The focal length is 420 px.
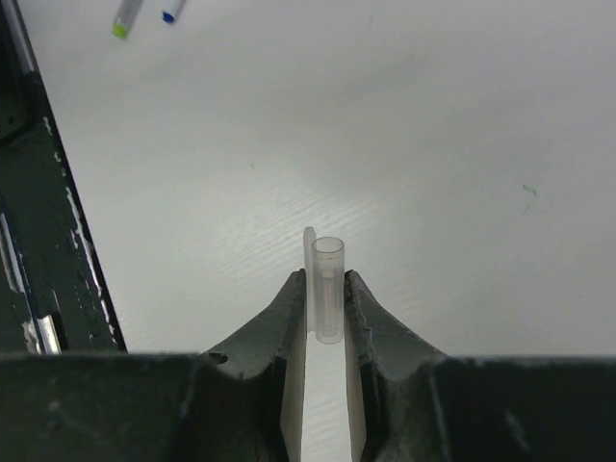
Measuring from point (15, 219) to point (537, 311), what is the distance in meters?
0.401

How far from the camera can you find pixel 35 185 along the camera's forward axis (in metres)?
0.354

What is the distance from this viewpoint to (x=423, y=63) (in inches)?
11.39

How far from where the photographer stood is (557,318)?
0.246 metres

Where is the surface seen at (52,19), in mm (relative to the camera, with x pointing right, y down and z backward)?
(-225, -187, -378)

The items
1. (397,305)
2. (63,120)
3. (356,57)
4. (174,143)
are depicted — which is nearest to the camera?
(397,305)

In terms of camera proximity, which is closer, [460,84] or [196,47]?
[460,84]

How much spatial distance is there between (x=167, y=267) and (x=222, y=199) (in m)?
0.065

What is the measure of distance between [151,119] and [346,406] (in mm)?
261

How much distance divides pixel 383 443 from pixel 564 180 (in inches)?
10.10

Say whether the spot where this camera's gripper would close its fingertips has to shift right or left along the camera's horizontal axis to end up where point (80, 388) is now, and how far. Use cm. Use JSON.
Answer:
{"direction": "left", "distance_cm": 2.5}

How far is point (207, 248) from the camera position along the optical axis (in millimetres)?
310

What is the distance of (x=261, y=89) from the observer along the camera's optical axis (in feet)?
1.041

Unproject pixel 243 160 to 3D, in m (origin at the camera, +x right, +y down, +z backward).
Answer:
(-0.047, -0.053, -0.313)

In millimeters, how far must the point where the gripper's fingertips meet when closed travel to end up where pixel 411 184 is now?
153

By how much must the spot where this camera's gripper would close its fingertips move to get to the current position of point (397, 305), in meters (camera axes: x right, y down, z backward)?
(0.053, 0.032, -0.122)

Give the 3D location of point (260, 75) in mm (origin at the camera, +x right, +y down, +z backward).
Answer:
(-36, -118, -319)

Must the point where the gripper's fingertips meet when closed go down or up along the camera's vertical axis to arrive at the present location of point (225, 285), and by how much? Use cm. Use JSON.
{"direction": "down", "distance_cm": 2.2}

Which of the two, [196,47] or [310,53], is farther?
[196,47]

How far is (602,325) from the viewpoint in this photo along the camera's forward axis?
0.240 m

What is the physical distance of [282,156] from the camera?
0.306 m

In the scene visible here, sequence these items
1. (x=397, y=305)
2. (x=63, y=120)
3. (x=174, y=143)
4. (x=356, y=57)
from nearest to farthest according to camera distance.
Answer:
1. (x=397, y=305)
2. (x=356, y=57)
3. (x=174, y=143)
4. (x=63, y=120)

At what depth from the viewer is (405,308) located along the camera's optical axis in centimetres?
27.0

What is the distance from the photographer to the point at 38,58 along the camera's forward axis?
1.234 feet

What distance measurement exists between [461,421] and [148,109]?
14.04 inches

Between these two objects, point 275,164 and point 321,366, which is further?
point 275,164

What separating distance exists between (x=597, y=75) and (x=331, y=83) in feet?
0.579
